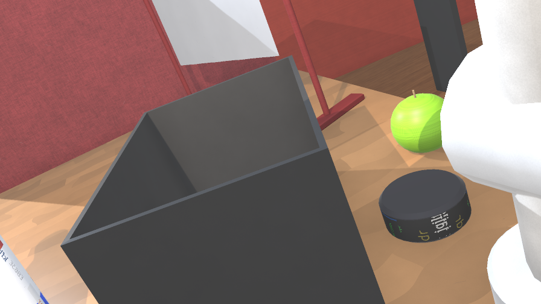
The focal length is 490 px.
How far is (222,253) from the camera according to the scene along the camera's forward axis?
0.354 metres

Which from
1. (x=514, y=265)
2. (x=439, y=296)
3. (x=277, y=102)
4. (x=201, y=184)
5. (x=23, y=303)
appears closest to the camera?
(x=514, y=265)

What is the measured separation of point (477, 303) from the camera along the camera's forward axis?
0.385 meters

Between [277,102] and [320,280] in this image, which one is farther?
[277,102]

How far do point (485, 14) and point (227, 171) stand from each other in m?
0.434

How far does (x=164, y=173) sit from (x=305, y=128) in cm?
18.7

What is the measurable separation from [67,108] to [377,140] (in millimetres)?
835

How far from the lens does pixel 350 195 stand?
1.954ft

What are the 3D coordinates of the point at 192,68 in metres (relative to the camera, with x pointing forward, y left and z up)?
(1.293, 0.204, 0.220)

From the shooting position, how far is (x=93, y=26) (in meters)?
1.186

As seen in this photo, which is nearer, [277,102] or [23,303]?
[23,303]

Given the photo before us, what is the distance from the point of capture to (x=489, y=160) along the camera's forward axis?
0.980 feet

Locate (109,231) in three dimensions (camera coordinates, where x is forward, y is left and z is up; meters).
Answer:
(0.344, 0.113, -0.056)

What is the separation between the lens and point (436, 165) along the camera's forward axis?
58.4 cm

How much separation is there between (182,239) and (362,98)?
1.891ft

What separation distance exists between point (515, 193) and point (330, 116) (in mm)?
509

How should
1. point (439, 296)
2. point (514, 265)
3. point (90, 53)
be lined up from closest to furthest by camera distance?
point (514, 265)
point (439, 296)
point (90, 53)

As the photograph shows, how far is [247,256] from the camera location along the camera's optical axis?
0.356 meters

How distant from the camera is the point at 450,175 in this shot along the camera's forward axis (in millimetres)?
491

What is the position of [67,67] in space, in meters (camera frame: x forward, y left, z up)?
(1.190, 0.492, 0.204)

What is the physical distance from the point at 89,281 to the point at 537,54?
32.4 centimetres

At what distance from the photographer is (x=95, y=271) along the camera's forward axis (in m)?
0.356
